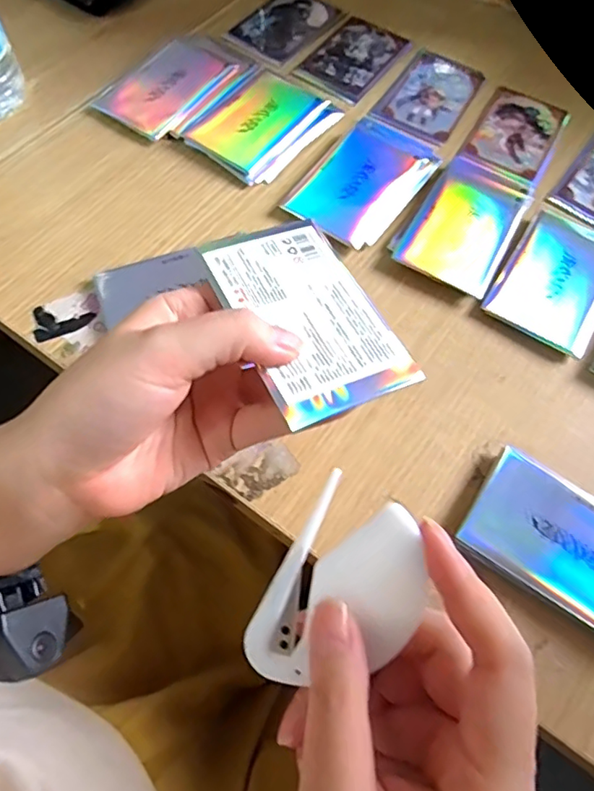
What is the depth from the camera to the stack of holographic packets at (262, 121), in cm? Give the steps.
Opposite edges: (182, 138), (342, 112)
Physical span across the line of sight ≈ 11.5 cm
Span in pixels = √((342 − 182)² + (138 − 112)²) = 162 px
Focal length ≈ 540 px
Distance = focal length × physical span ÷ span in pixels = 540 × 11.5 ÷ 162 = 38.3 cm
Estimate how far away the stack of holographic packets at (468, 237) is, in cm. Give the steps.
Opposite edges: (488, 171), (433, 279)
Physical span across the line of sight ≈ 8.0 cm
Span in pixels = √((488 − 433)² + (279 − 171)²) = 121 px
Distance = focal length × physical span ÷ span in pixels = 540 × 8.0 ÷ 121 = 35.7 cm
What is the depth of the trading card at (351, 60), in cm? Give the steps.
Opposite edges: (292, 72), (408, 41)
Physical span across the line of sight ≈ 9.5 cm
Span in pixels = √((408 − 292)² + (72 − 41)²) = 120 px
Distance = focal length × physical span ÷ span in pixels = 540 × 9.5 ÷ 120 = 42.8 cm
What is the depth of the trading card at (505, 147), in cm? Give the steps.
Opposite edges: (556, 107), (510, 187)
Physical span across the line of sight ≈ 6.8 cm
Span in pixels = √((556 − 510)² + (187 − 107)²) = 92 px
Distance = focal length × physical span ÷ span in pixels = 540 × 6.8 ÷ 92 = 39.9 cm
